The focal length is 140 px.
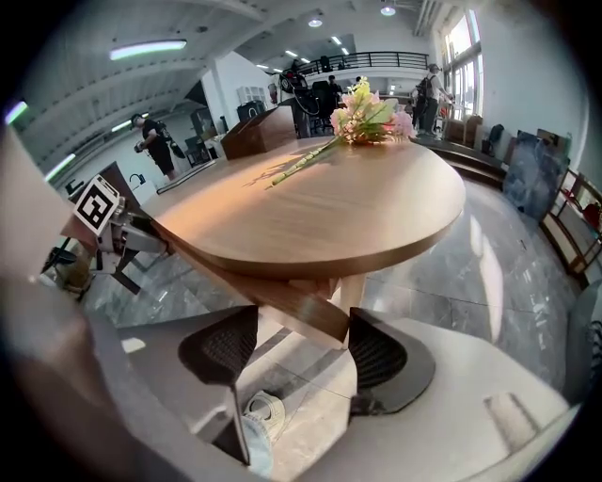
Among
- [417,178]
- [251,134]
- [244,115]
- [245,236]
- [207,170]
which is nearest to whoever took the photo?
[245,236]

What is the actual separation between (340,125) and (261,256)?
0.971 feet

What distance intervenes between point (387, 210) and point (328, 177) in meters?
0.067

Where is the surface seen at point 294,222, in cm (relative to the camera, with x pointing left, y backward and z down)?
(0.5, -8.0, -0.9)

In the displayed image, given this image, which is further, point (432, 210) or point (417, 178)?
point (417, 178)

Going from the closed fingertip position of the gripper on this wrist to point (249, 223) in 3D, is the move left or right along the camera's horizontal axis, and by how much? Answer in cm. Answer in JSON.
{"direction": "left", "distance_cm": 2.8}

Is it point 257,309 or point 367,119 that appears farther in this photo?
point 367,119

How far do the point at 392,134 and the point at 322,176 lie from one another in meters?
0.188

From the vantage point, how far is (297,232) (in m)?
0.073

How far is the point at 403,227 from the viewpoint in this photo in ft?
0.206

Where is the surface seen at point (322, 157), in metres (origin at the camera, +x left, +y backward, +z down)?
(-0.025, -0.182, -0.113)

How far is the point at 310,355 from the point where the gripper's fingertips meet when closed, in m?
0.385

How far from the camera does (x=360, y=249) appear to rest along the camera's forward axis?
0.058 meters

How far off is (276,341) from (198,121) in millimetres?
5356

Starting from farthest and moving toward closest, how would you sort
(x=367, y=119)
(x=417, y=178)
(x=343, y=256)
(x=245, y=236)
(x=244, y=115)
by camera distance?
(x=244, y=115) → (x=367, y=119) → (x=417, y=178) → (x=245, y=236) → (x=343, y=256)

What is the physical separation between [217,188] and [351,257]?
0.193m

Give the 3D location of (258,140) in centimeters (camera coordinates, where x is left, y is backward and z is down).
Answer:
(11.8, -31.4, -25.1)

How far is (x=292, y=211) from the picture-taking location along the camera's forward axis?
0.090 meters

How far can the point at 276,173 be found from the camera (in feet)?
0.522

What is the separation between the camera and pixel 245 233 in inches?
3.18

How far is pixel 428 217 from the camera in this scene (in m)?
0.064

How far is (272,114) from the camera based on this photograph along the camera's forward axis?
301mm

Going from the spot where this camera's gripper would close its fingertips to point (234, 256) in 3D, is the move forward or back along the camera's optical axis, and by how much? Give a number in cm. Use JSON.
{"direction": "back", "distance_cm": 3.8}

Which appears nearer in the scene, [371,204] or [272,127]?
[371,204]

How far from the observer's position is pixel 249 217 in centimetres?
9.4

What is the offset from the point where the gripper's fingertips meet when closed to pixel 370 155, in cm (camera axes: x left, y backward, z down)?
(-9.5, -5.6, -16.2)
